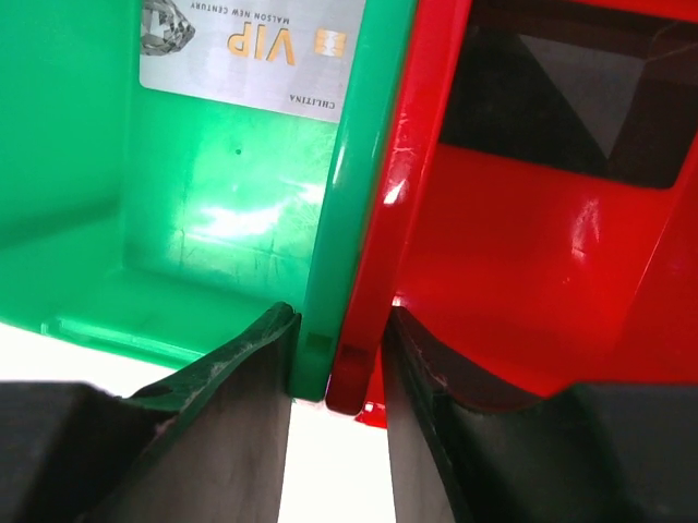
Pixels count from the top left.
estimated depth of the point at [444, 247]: 19 centimeters
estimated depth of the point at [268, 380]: 9 centimeters
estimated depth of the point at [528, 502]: 4 centimeters
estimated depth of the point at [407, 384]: 9 centimeters
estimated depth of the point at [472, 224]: 18 centimeters
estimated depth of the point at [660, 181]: 17 centimeters
